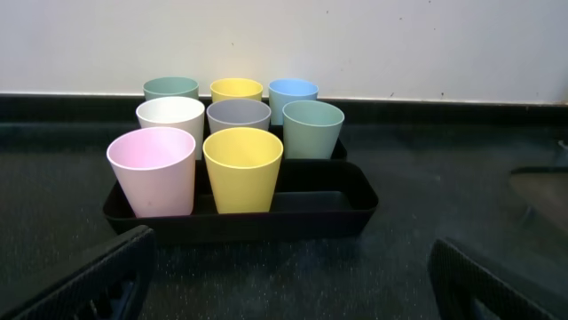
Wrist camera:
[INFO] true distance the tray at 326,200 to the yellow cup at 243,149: 0.122 metres
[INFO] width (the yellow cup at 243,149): 0.067 metres
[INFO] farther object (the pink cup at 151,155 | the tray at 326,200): The tray
